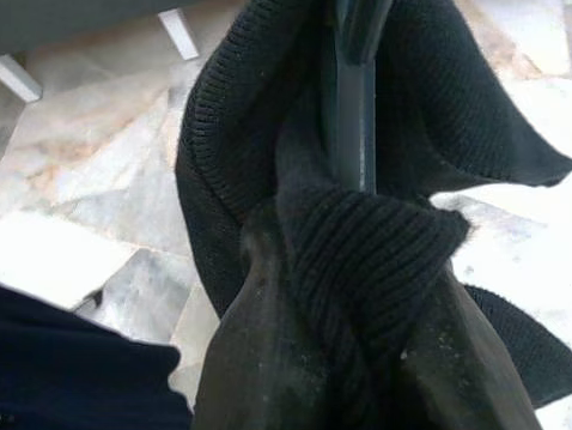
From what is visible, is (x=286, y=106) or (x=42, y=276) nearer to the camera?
(x=286, y=106)

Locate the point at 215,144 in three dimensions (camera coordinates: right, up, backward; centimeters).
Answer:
(-1.5, 1.5, -10.4)

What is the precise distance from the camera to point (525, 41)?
916 millimetres

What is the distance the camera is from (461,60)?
8.8 cm

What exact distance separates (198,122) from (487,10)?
1049 mm

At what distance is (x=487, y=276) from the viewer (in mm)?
746

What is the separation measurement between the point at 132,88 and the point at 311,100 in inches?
42.27

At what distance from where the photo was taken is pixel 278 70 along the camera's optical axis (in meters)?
0.09

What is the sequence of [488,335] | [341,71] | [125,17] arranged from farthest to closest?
[125,17]
[341,71]
[488,335]

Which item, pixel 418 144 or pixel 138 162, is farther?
pixel 138 162

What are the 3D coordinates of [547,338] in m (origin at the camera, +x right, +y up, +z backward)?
(0.064, -0.030, -0.115)

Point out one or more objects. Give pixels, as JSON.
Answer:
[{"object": "dark hanger", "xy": [352, 96]}]

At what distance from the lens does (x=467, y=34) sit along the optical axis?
8.9cm

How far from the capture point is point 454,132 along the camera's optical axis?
9.4 cm

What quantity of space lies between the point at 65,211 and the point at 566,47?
1036 mm

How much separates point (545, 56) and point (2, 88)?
1203 mm

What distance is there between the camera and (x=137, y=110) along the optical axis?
105.0 cm

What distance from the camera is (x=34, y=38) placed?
0.89 metres
